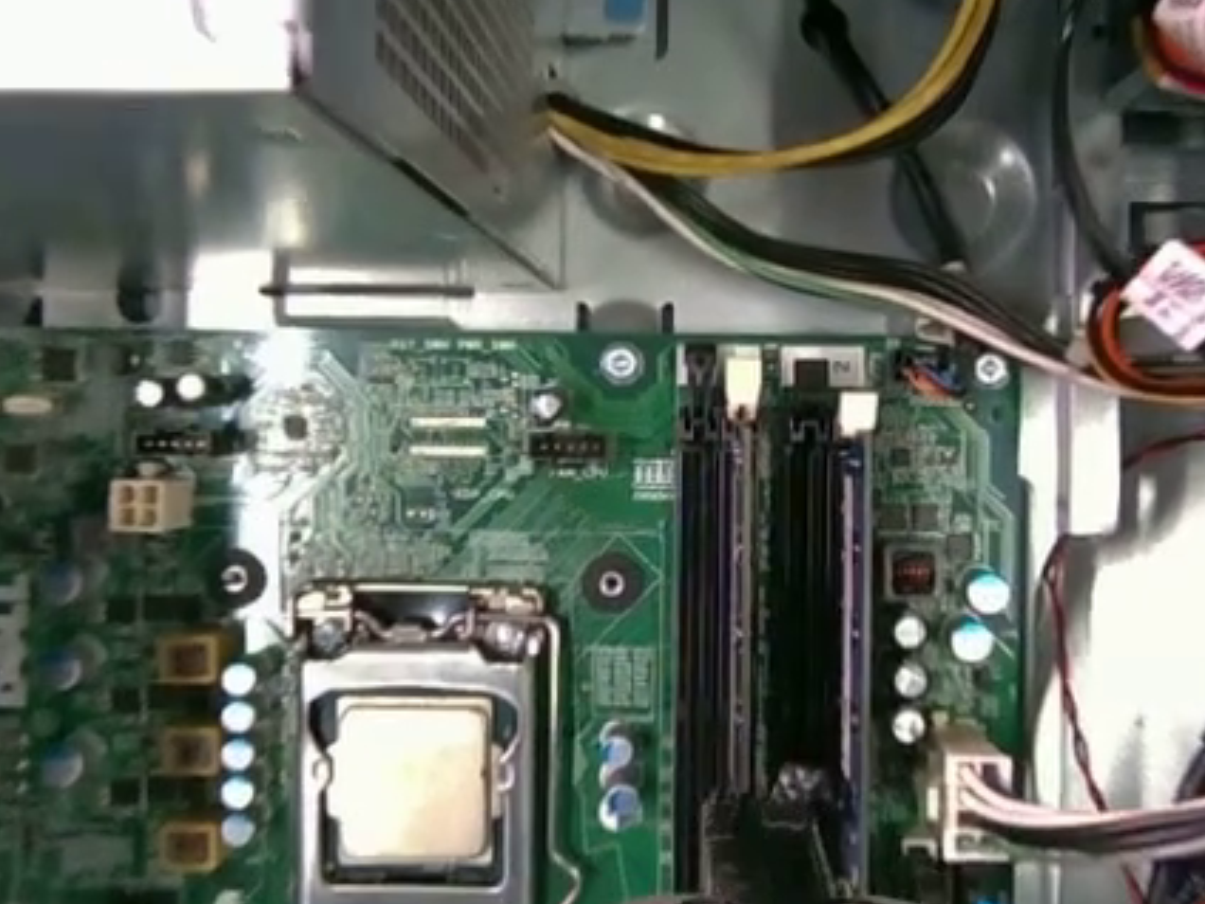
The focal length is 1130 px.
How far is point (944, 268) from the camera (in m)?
0.225
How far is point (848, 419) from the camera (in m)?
0.203
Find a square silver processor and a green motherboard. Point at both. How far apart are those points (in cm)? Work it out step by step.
Square silver processor: pixel (413, 760), depth: about 21.7 cm
Green motherboard: pixel (134, 533), depth: about 22.3 cm
Difference in the image plane: about 7.1 cm
Depth difference = 22.3 - 21.7 = 0.6 cm
Straight-line distance = sqrt(difference in the image plane^2 + depth difference^2) = sqrt(7.1^2 + 0.6^2) = 7.1 cm
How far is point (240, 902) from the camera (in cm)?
22.2
